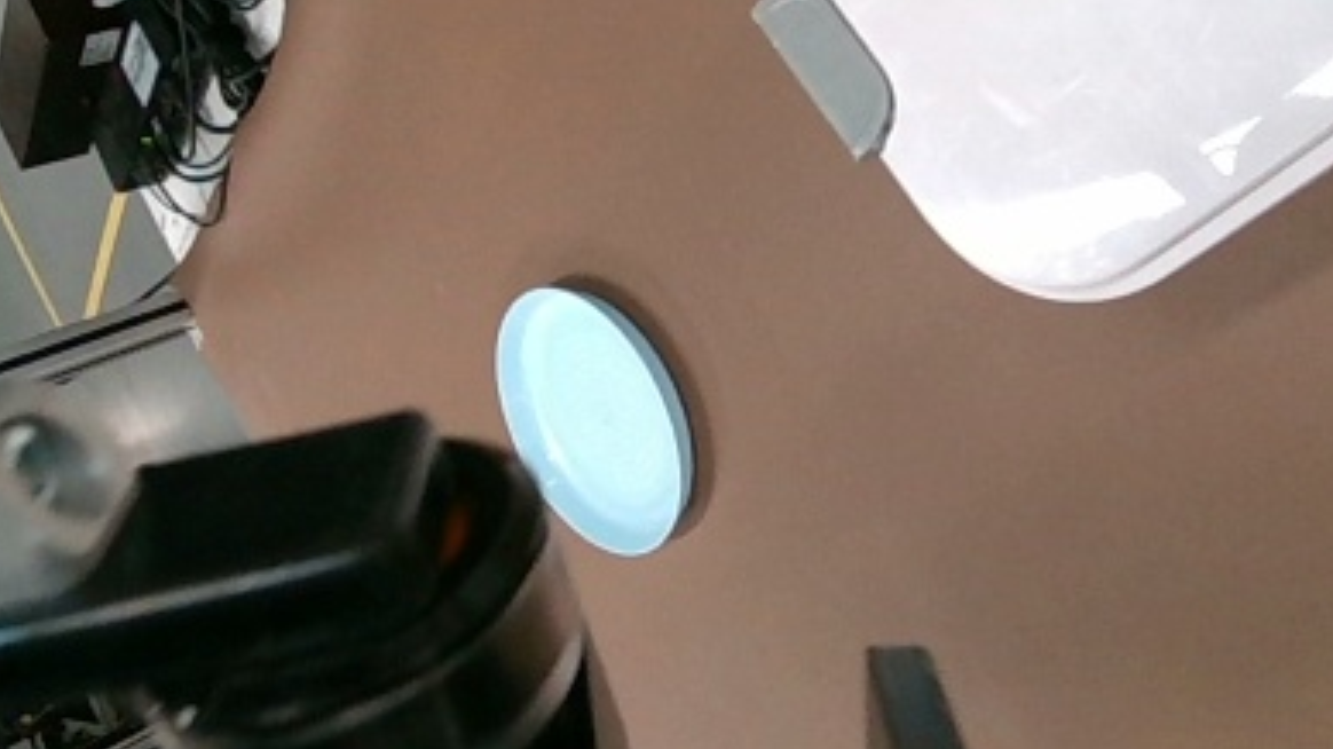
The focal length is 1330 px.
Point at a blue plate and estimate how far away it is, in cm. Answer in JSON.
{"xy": [589, 389], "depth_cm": 86.9}
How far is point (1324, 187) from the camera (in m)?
0.496
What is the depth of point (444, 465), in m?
0.145
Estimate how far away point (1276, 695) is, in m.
0.570
